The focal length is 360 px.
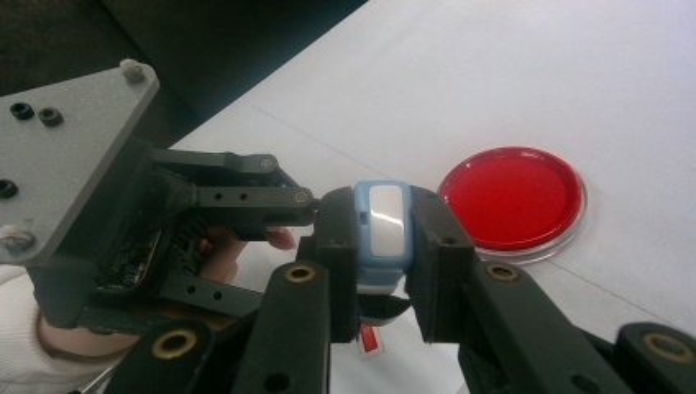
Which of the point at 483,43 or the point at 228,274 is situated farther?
the point at 483,43

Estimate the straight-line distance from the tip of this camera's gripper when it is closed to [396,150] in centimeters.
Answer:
18.7

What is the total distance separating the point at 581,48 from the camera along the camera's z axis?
285mm

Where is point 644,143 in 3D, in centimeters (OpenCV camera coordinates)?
(17.4, -3.1, 20.7)

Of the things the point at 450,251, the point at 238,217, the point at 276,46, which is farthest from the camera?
the point at 276,46

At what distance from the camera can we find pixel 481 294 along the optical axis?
0.218ft

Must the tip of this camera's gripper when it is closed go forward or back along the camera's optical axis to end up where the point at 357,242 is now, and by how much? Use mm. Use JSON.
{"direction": "back", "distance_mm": 36}

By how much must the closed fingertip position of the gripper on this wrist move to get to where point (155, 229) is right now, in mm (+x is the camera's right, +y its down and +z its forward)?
(-78, 5, 15)

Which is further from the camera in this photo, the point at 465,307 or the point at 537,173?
the point at 537,173

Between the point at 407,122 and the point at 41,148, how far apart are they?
264mm

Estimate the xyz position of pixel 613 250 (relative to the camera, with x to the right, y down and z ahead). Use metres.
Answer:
(0.131, 0.027, 0.175)

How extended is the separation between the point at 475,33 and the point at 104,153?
37.4 cm

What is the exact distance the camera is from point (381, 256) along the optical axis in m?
0.087

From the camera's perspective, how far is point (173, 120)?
3.683 feet

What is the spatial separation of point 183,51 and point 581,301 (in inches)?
45.25

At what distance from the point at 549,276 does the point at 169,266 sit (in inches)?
6.87

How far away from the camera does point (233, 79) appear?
1.131 m

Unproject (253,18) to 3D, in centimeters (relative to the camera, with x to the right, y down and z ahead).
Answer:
(-28.1, -53.2, 106.4)

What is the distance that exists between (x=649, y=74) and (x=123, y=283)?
32.4 cm

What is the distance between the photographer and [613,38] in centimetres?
27.8

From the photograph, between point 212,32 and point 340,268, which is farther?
point 212,32

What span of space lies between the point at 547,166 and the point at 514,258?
6.1cm

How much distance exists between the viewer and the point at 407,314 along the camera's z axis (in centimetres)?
19.5

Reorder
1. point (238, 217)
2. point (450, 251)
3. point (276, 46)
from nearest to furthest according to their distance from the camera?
point (450, 251), point (238, 217), point (276, 46)

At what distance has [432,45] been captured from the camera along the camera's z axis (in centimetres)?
38.4

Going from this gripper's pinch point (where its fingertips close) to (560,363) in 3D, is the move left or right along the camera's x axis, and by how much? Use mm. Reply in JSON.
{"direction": "right", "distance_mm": 20}

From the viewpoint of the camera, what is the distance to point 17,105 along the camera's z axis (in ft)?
0.290
